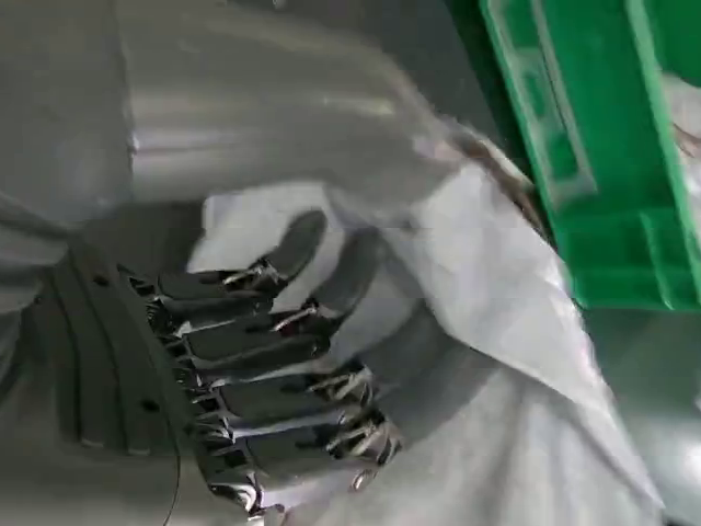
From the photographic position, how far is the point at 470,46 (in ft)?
0.978

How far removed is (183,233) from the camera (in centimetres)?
20.6

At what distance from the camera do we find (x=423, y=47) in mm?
278

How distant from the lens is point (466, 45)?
296 mm

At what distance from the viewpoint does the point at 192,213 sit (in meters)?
0.208

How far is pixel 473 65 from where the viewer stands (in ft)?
0.984

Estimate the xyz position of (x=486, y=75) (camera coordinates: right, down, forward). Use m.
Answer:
(0.089, -0.122, 0.307)

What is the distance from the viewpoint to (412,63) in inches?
10.80

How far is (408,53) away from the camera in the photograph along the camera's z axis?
0.272 m

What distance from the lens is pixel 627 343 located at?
15.68 inches
